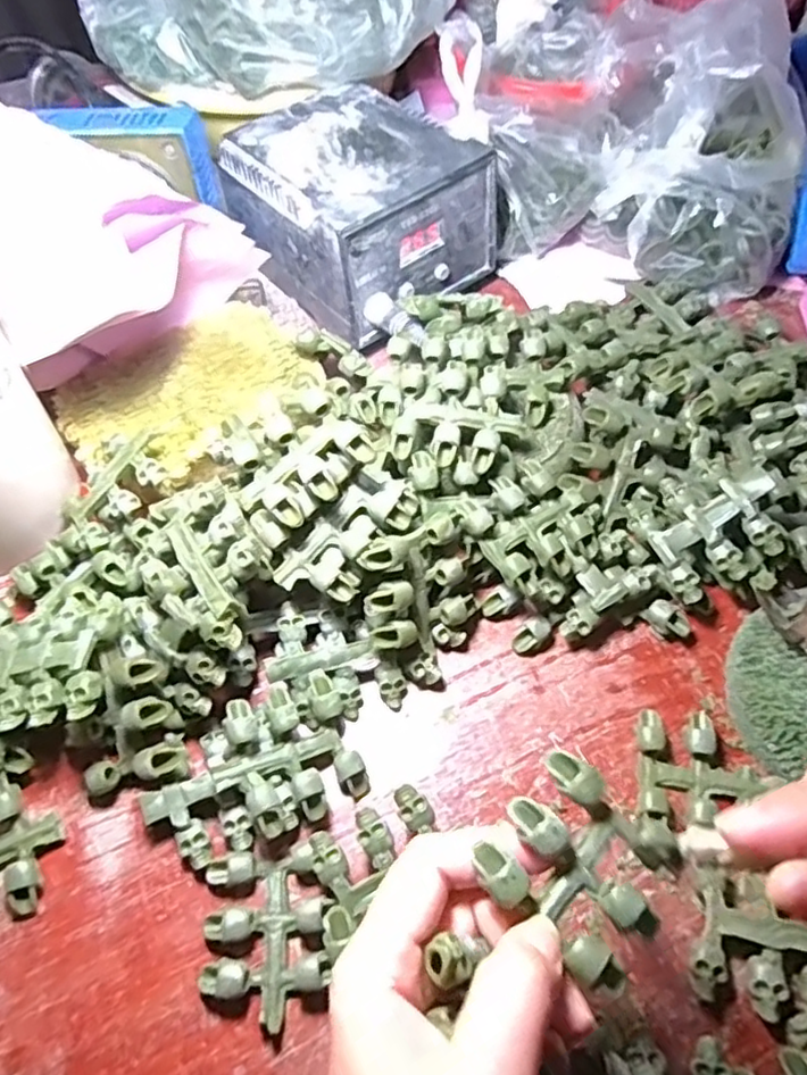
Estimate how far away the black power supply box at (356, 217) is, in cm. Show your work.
Endpoints: (267, 276), (490, 147)
Actual size: about 16.0 cm
Size in pixels = sqrt((490 - 267)^2 + (276 - 147)^2) = 258 px
Focal length: about 710 px
Distance from the camera = focal length * actual size / size in pixels = 710 * 16.0 / 258 = 44.0 cm
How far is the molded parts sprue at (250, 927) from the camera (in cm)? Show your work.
Endpoints: (274, 864), (274, 1039)
Actual size: about 7.0 cm
Size in pixels = 1039 - 864 = 175 px
Distance from the camera = focal length * actual size / size in pixels = 710 * 7.0 / 175 = 28.4 cm
